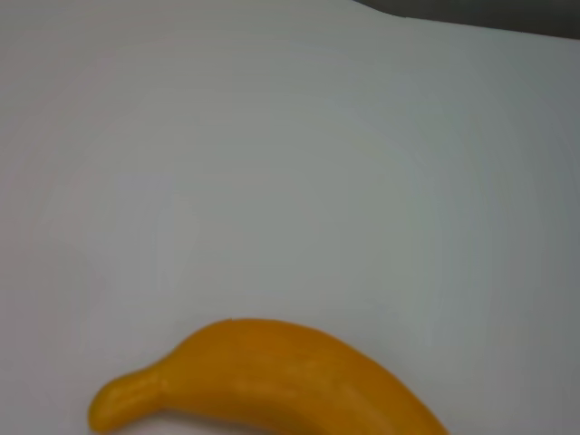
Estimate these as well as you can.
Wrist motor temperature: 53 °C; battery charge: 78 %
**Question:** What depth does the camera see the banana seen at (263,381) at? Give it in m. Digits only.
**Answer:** 0.200

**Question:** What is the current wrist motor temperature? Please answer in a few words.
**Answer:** It is 53 °C.

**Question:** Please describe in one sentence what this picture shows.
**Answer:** The picture shows a yellow-orange banana, partly cut off by the lower edge, lying on a plain pale surface, with a dark grey area in the upper right corner.

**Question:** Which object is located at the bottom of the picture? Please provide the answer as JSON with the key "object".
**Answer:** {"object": "banana"}

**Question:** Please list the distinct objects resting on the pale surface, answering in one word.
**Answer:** Banana

